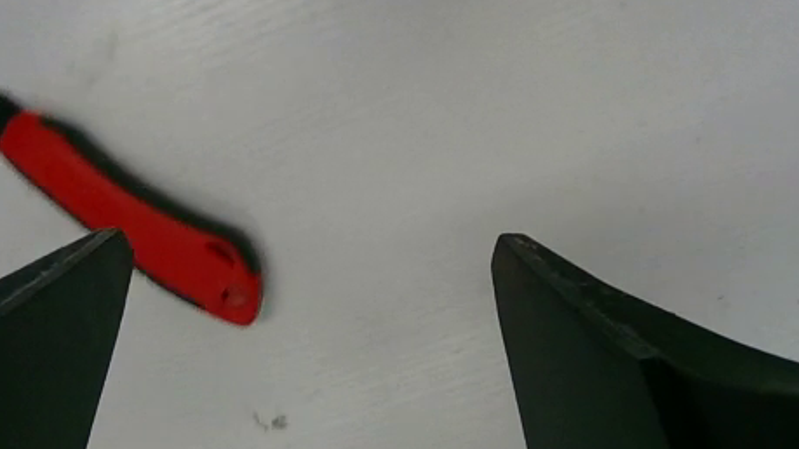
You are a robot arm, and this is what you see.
Where would you grab the red-handled cutter, its left or right side, to pull it out toward the nearest side edge of the image?

left

Which way, right or left, is the correct direction to pan the camera to centre the red-handled cutter?

left

